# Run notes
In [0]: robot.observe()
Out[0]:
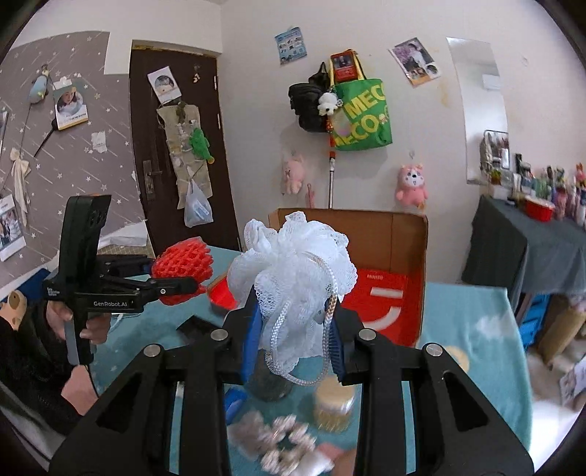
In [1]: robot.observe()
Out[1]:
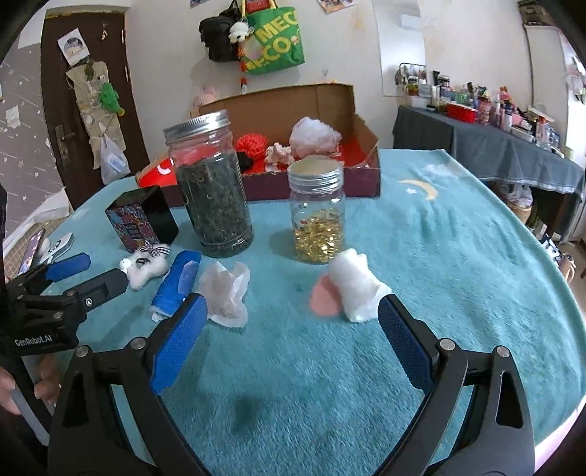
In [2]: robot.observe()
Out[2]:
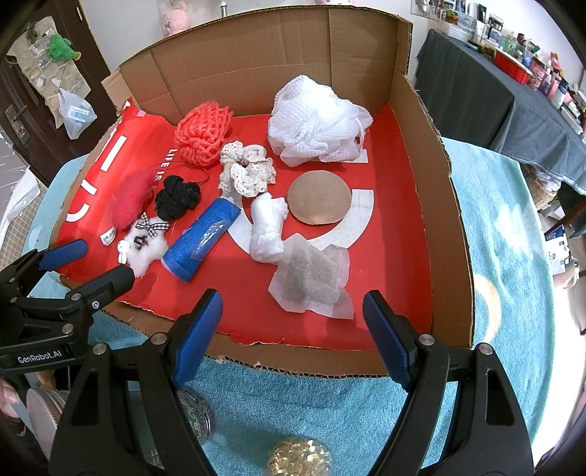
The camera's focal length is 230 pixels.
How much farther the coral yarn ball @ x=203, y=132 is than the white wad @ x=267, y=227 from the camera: 3.3 cm.
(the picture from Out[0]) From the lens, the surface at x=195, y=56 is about 129.7 cm away.
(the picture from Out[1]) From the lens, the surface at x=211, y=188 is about 17.0 cm away.
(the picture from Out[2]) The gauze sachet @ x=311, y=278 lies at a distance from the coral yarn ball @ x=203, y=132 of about 16.8 cm.
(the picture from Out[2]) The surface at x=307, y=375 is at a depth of 9.6 cm.
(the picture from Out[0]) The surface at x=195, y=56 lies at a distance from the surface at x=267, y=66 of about 65.2 cm.
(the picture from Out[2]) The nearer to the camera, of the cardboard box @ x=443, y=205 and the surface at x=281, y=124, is the cardboard box @ x=443, y=205.
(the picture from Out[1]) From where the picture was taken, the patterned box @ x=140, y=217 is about 19.8 cm away.
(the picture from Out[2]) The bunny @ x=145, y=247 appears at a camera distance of 17.4 cm.
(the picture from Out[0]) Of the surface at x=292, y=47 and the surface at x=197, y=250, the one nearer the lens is the surface at x=197, y=250.
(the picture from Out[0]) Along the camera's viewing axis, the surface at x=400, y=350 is 7.2 cm out.
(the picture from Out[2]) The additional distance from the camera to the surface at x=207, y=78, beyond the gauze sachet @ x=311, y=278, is 6.9 cm.
